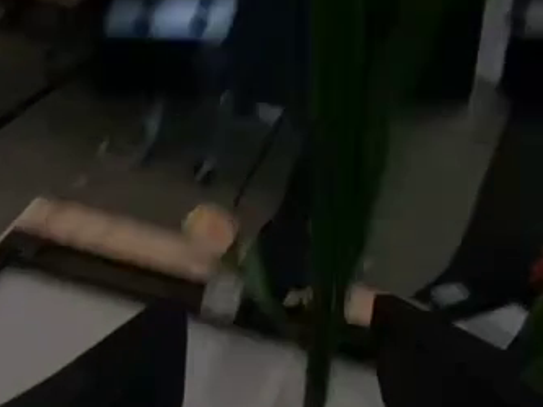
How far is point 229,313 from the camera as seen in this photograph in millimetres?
733

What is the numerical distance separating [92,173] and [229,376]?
215.7 centimetres

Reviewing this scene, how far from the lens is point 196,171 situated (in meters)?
2.934

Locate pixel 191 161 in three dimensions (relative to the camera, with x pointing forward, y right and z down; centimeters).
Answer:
(302.3, -46.2, -23.7)

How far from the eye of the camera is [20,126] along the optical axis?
2.824 meters

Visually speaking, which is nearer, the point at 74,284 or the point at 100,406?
the point at 100,406

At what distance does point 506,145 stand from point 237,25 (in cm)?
132.4

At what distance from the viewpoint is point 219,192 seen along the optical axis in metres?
2.782

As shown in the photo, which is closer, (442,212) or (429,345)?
(429,345)

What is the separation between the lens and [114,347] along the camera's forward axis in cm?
7.7

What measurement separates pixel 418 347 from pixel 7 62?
3995mm

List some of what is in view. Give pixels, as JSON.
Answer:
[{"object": "stem", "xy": [328, 259]}]

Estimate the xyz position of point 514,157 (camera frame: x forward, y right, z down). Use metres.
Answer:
(1.347, 0.597, -0.113)

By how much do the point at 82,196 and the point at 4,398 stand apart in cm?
197.6

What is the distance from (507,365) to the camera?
0.076 m

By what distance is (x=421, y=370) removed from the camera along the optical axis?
84 mm

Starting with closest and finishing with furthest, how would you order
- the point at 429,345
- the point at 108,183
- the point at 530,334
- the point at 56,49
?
the point at 429,345 < the point at 530,334 < the point at 108,183 < the point at 56,49

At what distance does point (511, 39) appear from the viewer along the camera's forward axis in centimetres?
17.3
